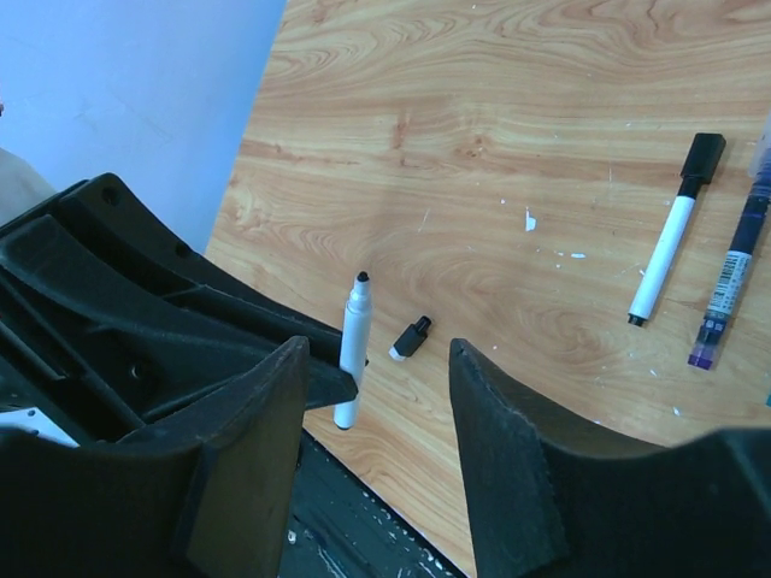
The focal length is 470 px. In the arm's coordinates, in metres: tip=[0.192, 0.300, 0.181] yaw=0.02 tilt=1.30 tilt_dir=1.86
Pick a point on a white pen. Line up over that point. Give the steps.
White pen: pixel (357, 322)
Where the gripper would land: (578, 390)
Offset right in the image: about -0.004 m
Offset up in the image: about 0.009 m
Image right, in the arm's axes = (cos(yaw), sin(yaw)) = (cos(0.02), sin(0.02)) = (1.000, 0.020)
Image up, in the arm's axes = (-sin(yaw), cos(yaw)) = (-0.020, 1.000)
Move = offset right * image right + offset up * image up = -0.004 * (1.000, 0.020) + 0.009 * (-0.020, 1.000) = (-0.004, 0.009) m
Goal = tip + move = (0.192, 0.300) + (-0.004, 0.009) = (0.188, 0.309) m
Distance to move = sqrt((-0.004)^2 + 0.009^2) = 0.010 m
Lined up before the move (within 0.02 m)? 0.010 < 0.02, so yes
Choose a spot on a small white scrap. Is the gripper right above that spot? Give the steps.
Small white scrap: pixel (531, 222)
Where the gripper would land: (578, 390)
Offset right in the image: about -0.016 m
Offset up in the image: about 0.110 m
Image right, in the arm's axes = (cos(yaw), sin(yaw)) = (cos(0.02), sin(0.02)) = (1.000, 0.020)
Image up, in the arm's axes = (-sin(yaw), cos(yaw)) = (-0.020, 1.000)
Move = offset right * image right + offset up * image up = -0.016 * (1.000, 0.020) + 0.110 * (-0.020, 1.000) = (-0.018, 0.110) m
Goal = tip + move = (0.192, 0.300) + (-0.018, 0.110) = (0.174, 0.410) m
Distance to move = sqrt((-0.018)^2 + 0.110^2) = 0.111 m
Lined up (within 0.02 m)? 0.111 >= 0.02, so no
